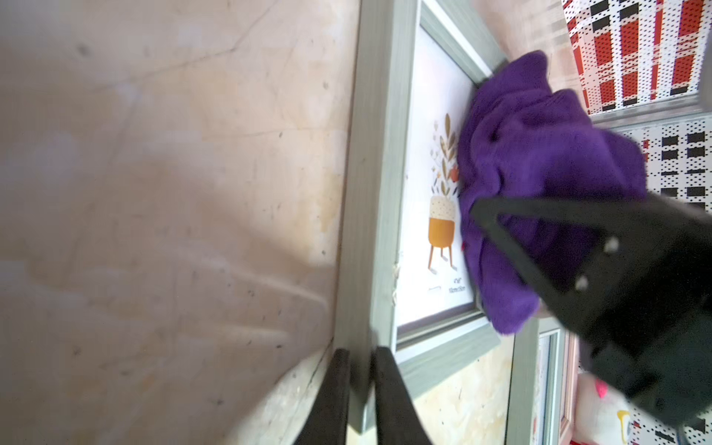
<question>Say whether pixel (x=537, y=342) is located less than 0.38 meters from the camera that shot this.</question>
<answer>Yes</answer>
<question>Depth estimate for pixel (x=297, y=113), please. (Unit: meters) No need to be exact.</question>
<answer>0.09</answer>
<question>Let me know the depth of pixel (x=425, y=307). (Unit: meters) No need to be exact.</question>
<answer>0.14</answer>
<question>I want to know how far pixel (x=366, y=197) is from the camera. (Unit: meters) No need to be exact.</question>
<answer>0.10</answer>
